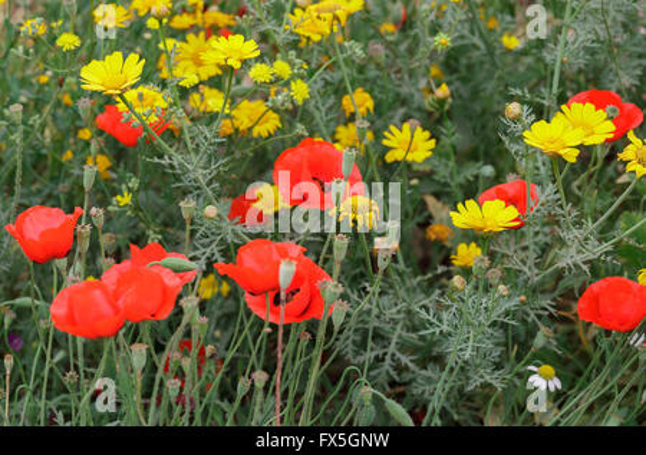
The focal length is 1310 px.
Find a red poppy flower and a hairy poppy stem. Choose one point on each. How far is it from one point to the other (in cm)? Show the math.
Red poppy flower: at (267, 284), depth ≈ 88.9 cm
Hairy poppy stem: at (280, 356), depth ≈ 89.9 cm
Gap across the image ≈ 5.1 cm
Depth gap = 89.9 - 88.9 = 1.0 cm
Straight-line distance = √(gap across the image² + depth gap²) = √(5.1² + 1.0²) = 5.2 cm
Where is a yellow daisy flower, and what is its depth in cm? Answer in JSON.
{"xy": [485, 216], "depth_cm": 94.1}
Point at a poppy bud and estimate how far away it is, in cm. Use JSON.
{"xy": [175, 264], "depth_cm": 88.2}
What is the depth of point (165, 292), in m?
0.863
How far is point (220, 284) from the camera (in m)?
1.176
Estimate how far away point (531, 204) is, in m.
1.026
